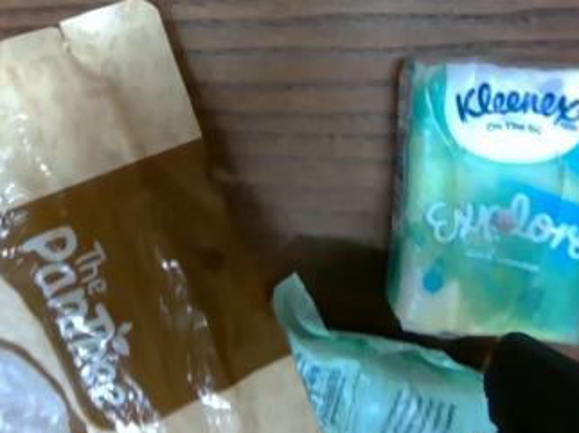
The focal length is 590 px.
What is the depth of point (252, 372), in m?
0.167
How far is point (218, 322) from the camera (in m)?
0.165
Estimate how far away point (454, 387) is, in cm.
16.3
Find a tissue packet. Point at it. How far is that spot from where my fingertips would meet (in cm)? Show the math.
Where the fingertips would meet: pixel (209, 362), depth: about 9.5 cm
Tissue packet: pixel (509, 126), depth: about 14.8 cm
Ahead = object depth - fingertip depth = 14.8 - 9.5 = 5.3 cm
Right of the fingertips: about 7.6 cm
Down from the fingertips: about -4.0 cm
Total distance = sqrt(ahead^2 + right^2 + down^2) = sqrt(5.3^2 + 7.6^2 + (-4.0)^2) = 10.1 cm
